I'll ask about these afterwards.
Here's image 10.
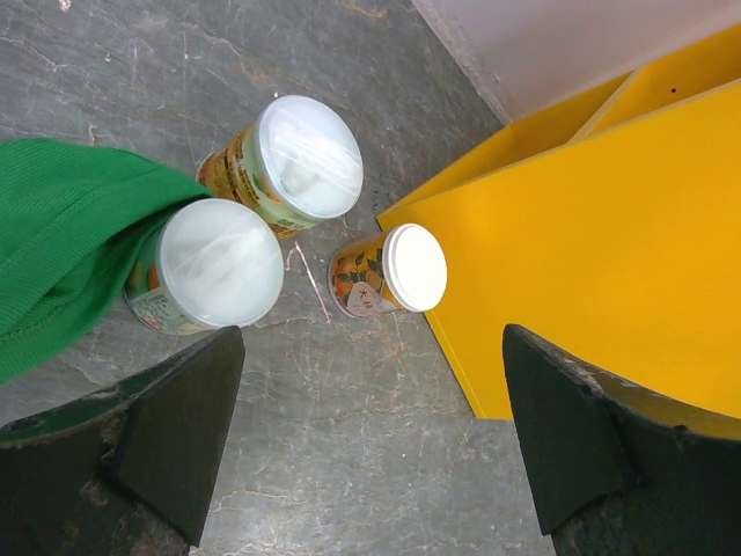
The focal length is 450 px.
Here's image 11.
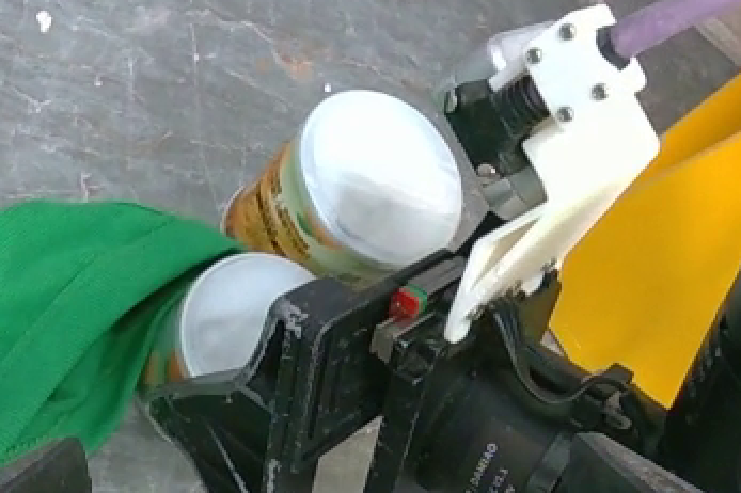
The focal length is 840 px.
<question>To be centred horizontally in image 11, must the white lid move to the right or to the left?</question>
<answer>right</answer>
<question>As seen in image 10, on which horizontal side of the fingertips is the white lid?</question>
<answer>left</answer>
